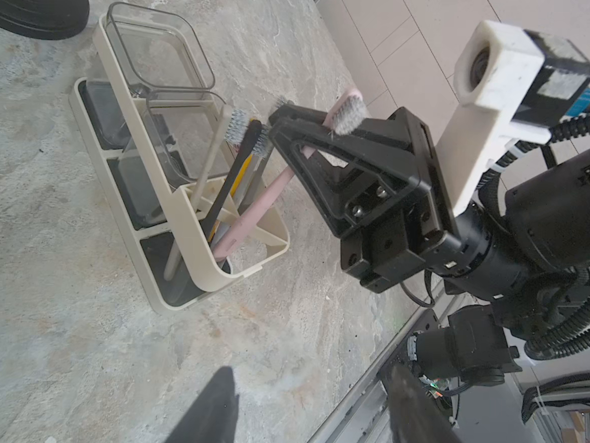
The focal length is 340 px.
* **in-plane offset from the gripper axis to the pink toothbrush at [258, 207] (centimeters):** left 4, then down 4
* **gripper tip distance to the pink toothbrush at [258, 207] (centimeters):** 16
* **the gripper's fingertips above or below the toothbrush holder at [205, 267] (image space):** below
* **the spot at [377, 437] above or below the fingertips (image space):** below
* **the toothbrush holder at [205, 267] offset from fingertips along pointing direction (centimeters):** 13
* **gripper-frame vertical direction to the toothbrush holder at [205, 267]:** down
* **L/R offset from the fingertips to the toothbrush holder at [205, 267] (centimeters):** left 8
